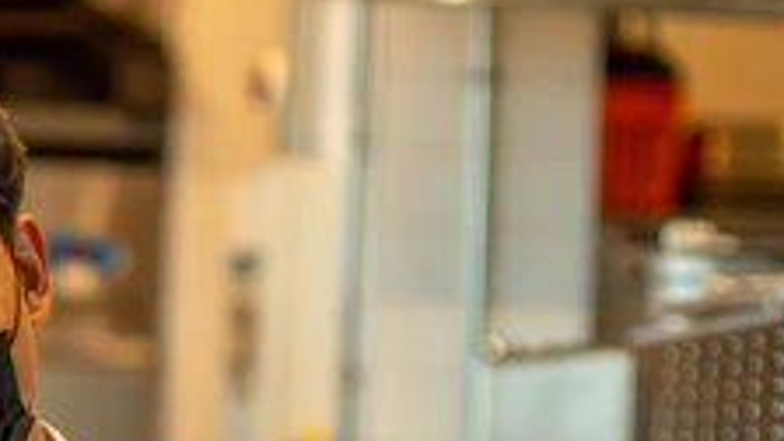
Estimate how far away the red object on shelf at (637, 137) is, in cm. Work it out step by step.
Opposite edges: (645, 72), (640, 221)
Physical size ≈ 25.2 cm
Size in the image = sqrt((645 - 640)^2 + (221 - 72)^2) = 149 px
Focal length ≈ 2960 px
Distance from the camera = focal length * physical size / size in the image = 2960 * 25.2 / 149 = 500.6 cm
